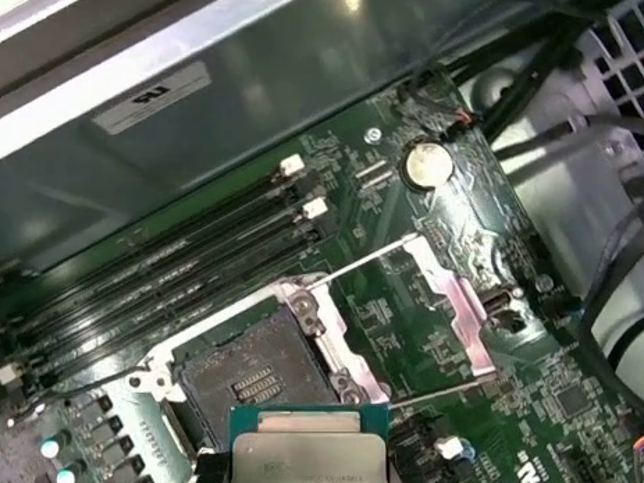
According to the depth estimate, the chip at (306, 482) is 14.8 cm from the camera.
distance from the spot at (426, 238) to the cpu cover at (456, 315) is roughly 3.7 cm
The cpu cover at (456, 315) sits 25.1 cm from the camera.
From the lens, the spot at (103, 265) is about 23.7 cm away.
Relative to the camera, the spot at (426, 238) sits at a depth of 25.2 cm.
